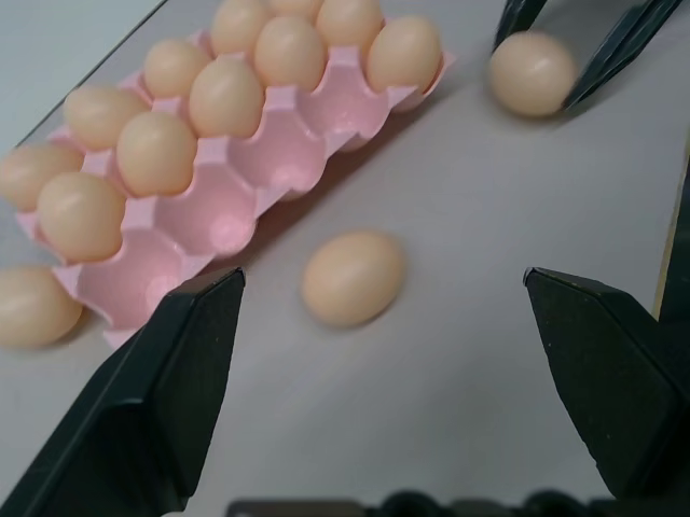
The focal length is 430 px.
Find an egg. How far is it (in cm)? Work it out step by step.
Pixel: (32, 307)
Opposite edges: (42, 266), (42, 347)
Size in pixels = 347 - 266 = 81 px
Real size ≈ 3.7 cm
Distance = focal length × real size / size in pixels = 430 × 3.7 / 81 = 19.6 cm
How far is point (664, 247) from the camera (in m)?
0.190
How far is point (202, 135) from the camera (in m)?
0.214
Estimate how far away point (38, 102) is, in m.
0.277
